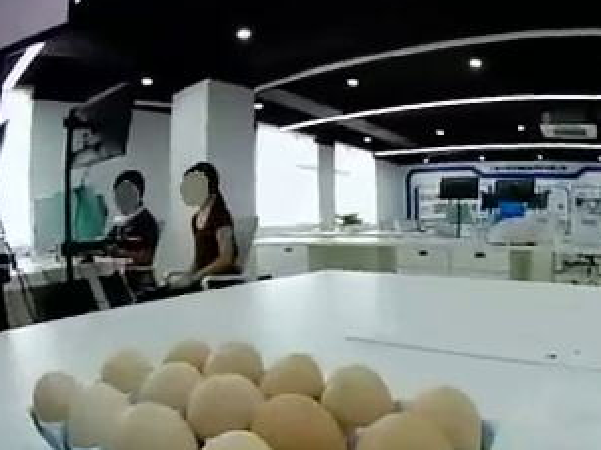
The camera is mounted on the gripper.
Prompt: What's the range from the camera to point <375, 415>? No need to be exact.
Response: approx. 187 millimetres

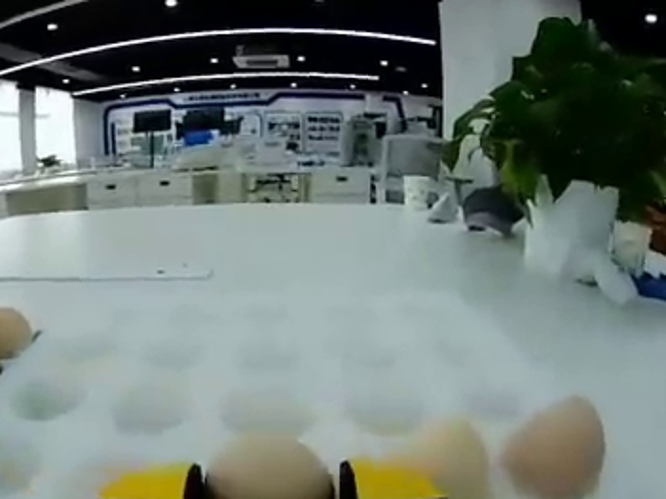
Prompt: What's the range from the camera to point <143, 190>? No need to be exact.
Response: approx. 2519 millimetres

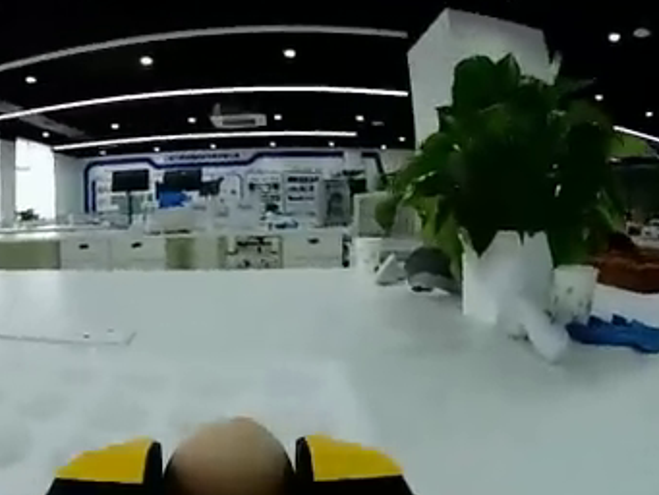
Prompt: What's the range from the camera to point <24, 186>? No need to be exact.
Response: approx. 4776 millimetres

